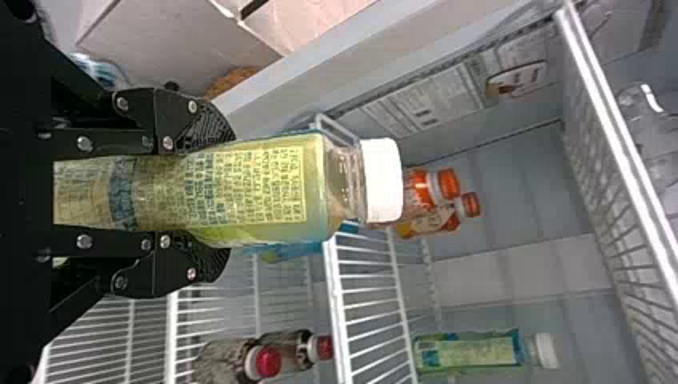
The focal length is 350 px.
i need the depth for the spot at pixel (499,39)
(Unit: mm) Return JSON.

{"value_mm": 373}

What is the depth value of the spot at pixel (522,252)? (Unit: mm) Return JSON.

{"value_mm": 584}

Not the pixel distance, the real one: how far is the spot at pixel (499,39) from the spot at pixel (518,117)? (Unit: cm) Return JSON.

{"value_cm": 21.7}

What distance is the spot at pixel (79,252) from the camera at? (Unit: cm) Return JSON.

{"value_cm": 10.0}

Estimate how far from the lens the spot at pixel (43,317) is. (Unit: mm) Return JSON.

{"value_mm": 84}

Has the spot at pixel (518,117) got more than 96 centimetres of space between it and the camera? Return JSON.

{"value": false}

